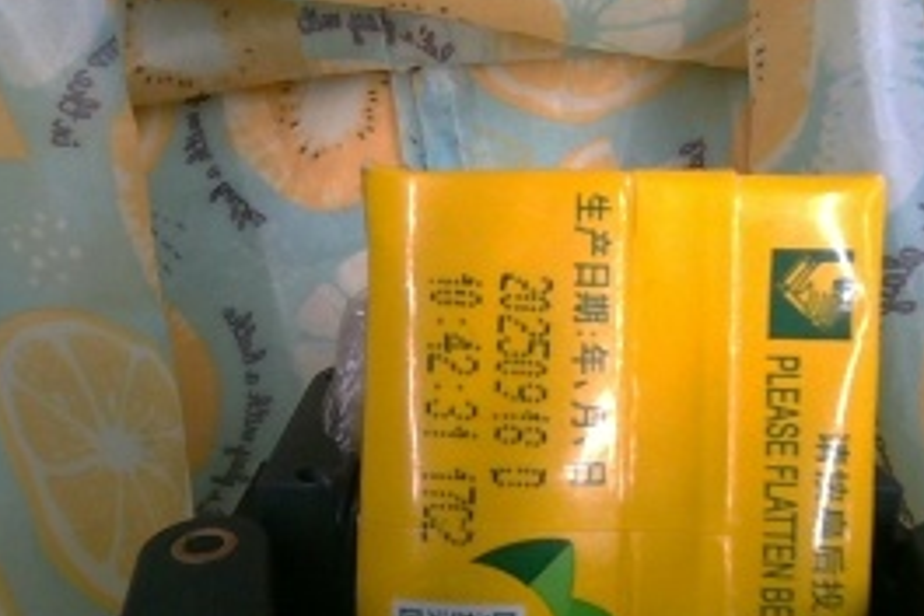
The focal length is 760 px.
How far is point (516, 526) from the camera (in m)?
0.067
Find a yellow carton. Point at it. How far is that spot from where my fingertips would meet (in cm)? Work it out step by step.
Where the fingertips would meet: pixel (541, 418), depth ≈ 11.4 cm
Yellow carton: pixel (617, 519), depth ≈ 6.7 cm
Ahead = object depth - fingertip depth = 6.7 - 11.4 = -4.7 cm
Right of the fingertips ≈ 0.3 cm
Down from the fingertips ≈ 0.6 cm
Straight-line distance = √(ahead² + right² + down²) = √((-4.7)² + 0.3² + 0.6²) = 4.7 cm
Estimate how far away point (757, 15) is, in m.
0.131
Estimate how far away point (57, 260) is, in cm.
11.5
